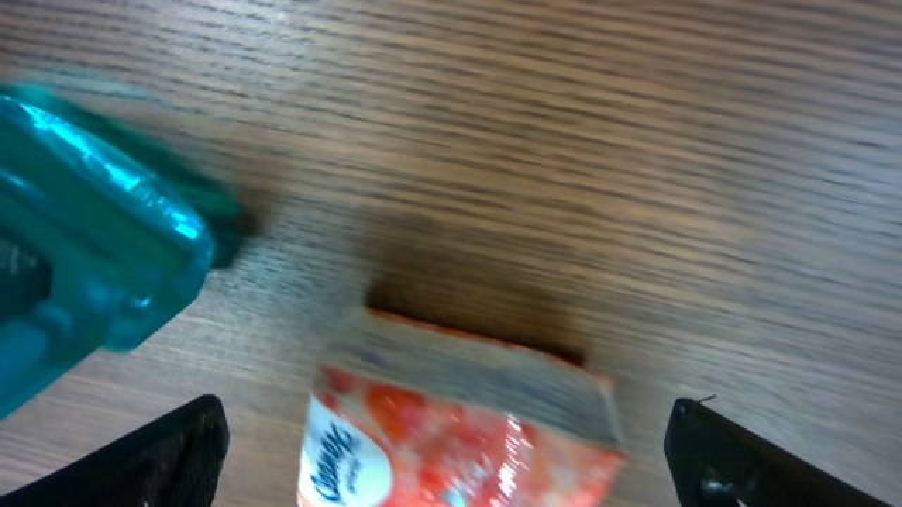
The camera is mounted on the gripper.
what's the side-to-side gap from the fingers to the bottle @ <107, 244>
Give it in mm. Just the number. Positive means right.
-76

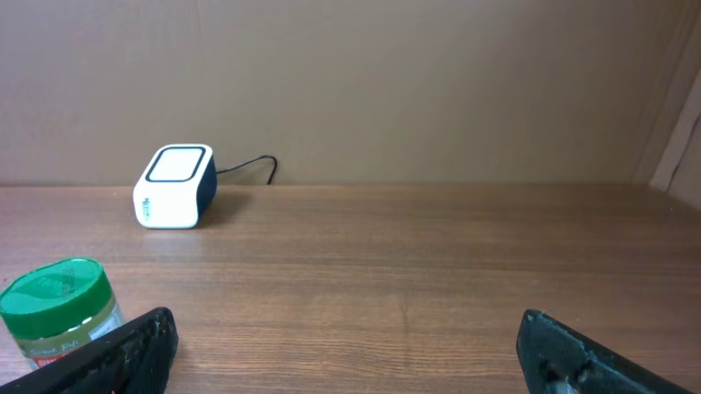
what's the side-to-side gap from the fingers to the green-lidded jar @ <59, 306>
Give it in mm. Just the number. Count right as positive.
-205

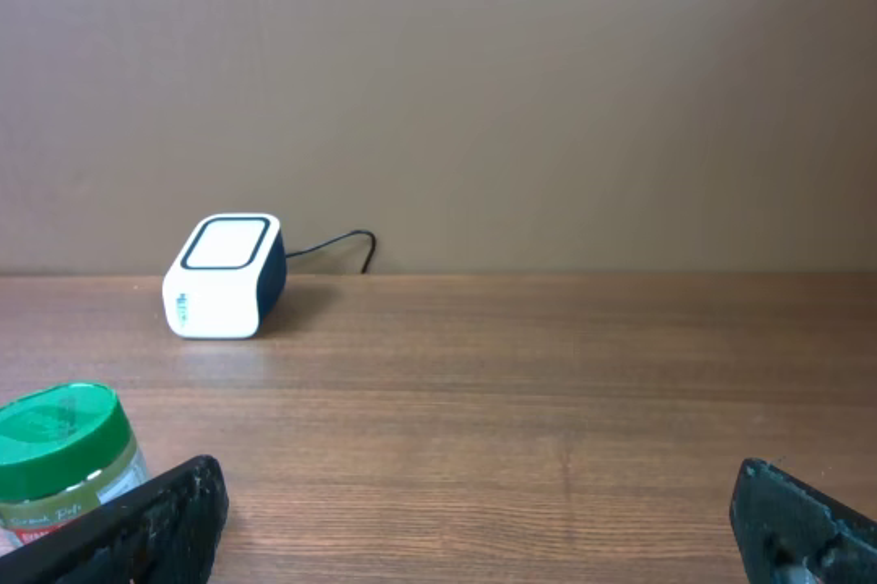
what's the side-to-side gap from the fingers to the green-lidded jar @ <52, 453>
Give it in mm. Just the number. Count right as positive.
-205

